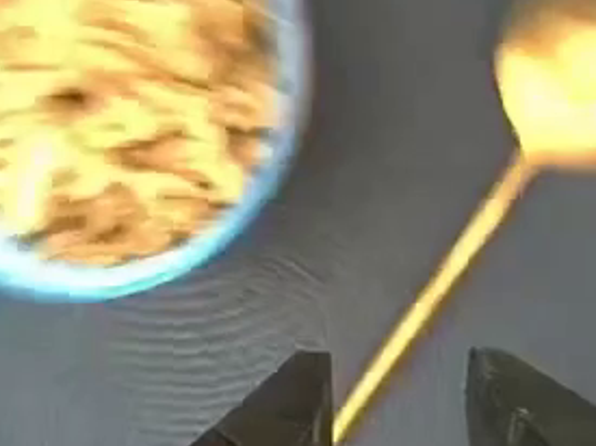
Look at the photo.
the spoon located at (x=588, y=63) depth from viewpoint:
18.9 centimeters
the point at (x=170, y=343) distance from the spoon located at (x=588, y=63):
15.7 centimeters
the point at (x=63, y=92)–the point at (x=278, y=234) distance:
8.1 centimeters
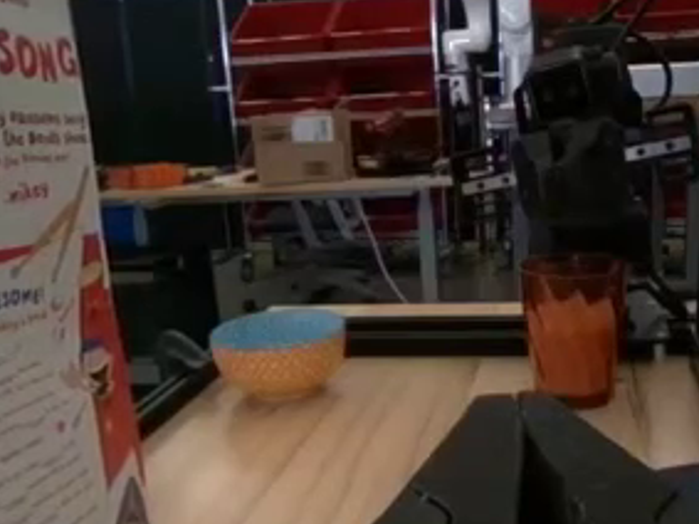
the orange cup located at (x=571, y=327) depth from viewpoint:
61.6 centimeters
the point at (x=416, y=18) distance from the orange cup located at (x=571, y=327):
469.4 centimeters
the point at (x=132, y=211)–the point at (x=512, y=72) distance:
175.9 centimeters
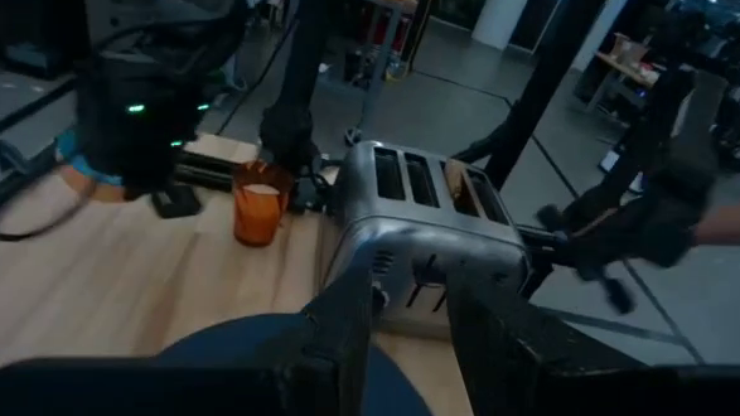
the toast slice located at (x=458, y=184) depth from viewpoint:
59.8 centimeters
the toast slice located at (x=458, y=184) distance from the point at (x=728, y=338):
275.1 centimeters
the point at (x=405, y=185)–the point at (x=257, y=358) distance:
51.2 centimeters
